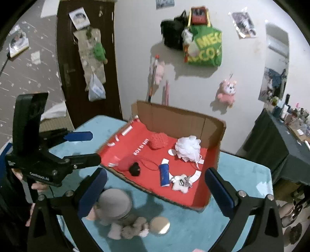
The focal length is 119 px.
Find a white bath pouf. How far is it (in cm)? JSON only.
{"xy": [188, 148], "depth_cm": 37.4}
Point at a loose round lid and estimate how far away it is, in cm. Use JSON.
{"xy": [160, 224], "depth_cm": 17.9}
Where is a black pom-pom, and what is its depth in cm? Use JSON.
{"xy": [135, 168], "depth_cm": 33.8}
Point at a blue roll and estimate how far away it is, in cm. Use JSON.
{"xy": [164, 174], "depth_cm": 34.0}
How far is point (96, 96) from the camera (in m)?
1.169
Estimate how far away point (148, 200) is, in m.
0.292
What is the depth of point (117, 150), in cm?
41.8
